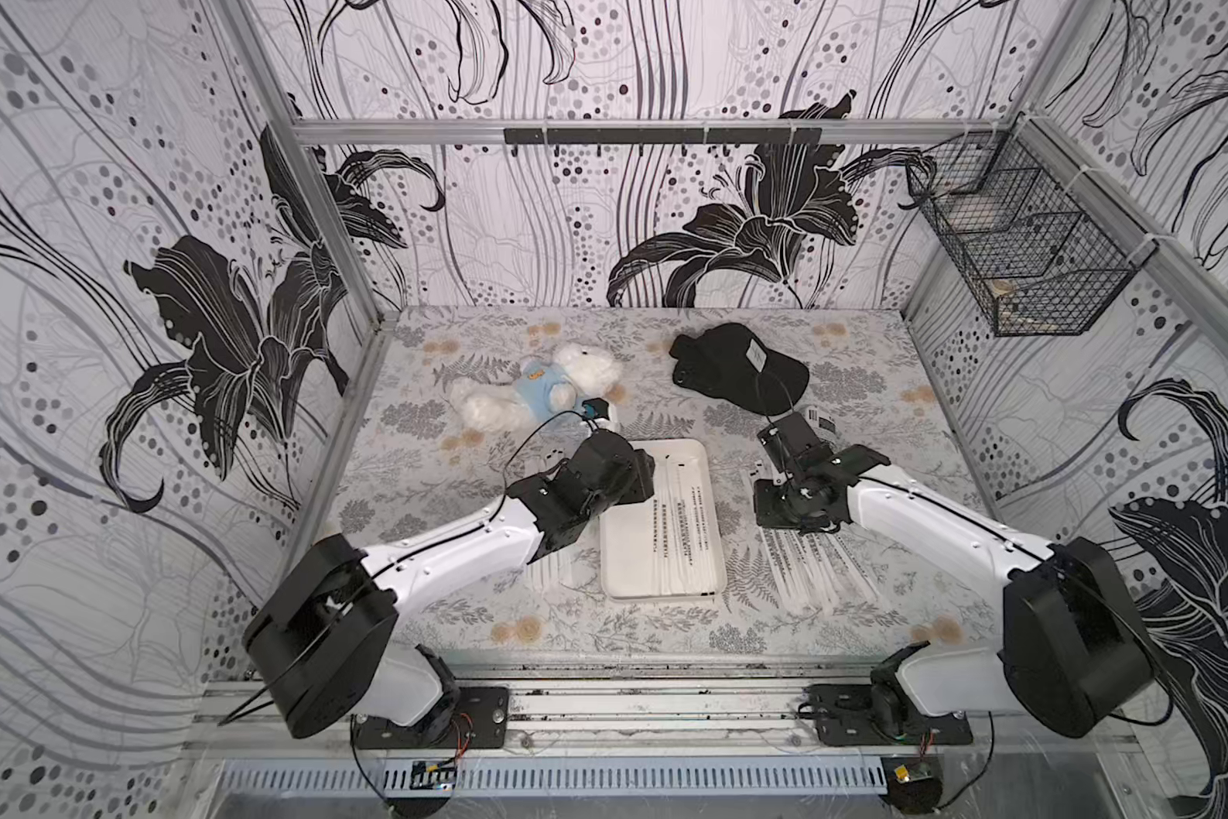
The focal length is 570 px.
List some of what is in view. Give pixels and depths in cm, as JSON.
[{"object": "white slotted cable duct", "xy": [787, 778], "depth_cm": 71.2}, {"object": "black baseball cap", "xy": [730, 362], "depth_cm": 107.4}]
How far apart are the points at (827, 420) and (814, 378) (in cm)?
12.8
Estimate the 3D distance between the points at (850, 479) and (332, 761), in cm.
73.3
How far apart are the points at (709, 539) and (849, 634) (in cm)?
23.5
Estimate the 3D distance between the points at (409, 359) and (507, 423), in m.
0.339
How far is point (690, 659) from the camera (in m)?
0.819
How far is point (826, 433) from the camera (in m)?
1.006
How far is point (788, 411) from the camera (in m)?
1.073
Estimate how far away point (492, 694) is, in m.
0.771
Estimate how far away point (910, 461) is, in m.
1.006
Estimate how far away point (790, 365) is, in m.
1.130
